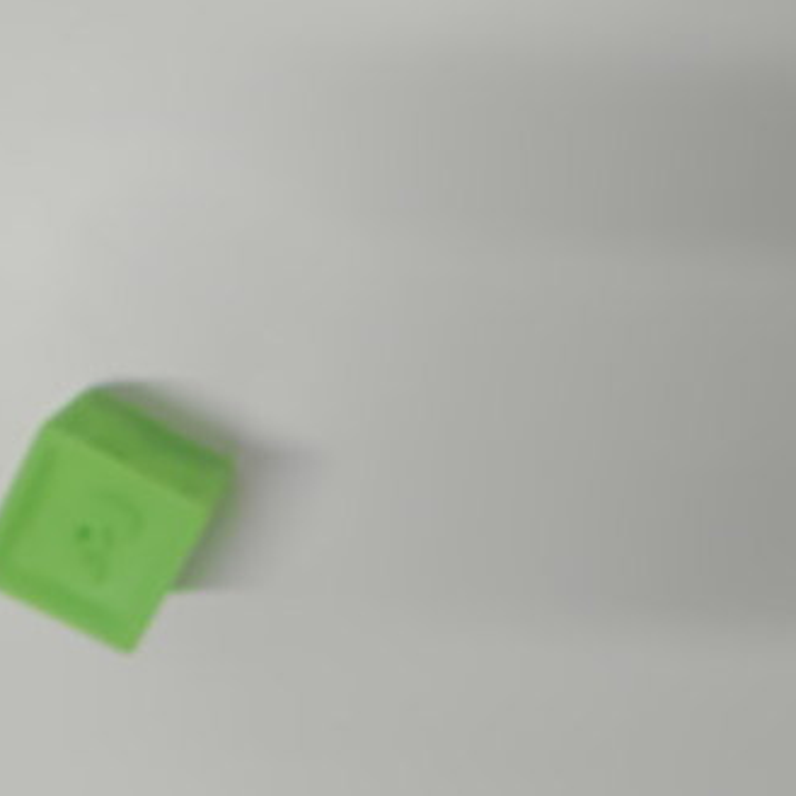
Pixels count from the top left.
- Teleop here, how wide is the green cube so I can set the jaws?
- In reality, the green cube is 54 mm wide.
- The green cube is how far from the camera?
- The depth of the green cube is 367 mm.
